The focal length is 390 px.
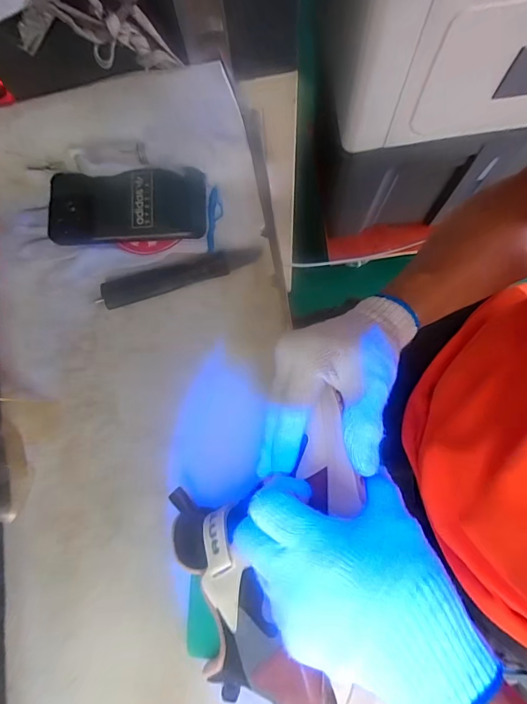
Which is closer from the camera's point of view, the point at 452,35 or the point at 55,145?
the point at 55,145

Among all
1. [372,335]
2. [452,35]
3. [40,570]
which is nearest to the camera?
[372,335]

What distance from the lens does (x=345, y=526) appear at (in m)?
0.239

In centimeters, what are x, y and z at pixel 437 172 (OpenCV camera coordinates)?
(37.5, -38.7, 84.8)

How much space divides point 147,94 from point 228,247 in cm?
16.4

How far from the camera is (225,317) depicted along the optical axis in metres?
0.413

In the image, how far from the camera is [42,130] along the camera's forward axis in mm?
420

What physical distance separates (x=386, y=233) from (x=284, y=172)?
56.6 centimetres

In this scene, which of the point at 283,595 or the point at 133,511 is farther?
the point at 133,511

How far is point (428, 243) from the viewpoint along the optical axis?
0.362m

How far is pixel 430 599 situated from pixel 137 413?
0.290m

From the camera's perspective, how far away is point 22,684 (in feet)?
1.144

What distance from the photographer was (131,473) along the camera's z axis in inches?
14.96

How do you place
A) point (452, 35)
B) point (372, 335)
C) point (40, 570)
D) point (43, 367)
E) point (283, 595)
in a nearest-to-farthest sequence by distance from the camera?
1. point (283, 595)
2. point (372, 335)
3. point (40, 570)
4. point (43, 367)
5. point (452, 35)

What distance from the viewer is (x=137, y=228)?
41.6cm

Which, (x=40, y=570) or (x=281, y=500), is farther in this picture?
(x=40, y=570)

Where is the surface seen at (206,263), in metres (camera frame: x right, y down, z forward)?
(-0.060, -0.093, 0.415)

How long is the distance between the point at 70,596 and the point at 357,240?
99.1 centimetres

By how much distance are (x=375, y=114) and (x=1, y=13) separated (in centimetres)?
58.5

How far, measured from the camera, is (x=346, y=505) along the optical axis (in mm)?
286

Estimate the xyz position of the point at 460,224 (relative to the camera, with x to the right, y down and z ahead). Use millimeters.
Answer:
(183, -119, 365)

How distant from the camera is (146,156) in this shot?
0.421m

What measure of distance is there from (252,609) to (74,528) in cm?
18.6
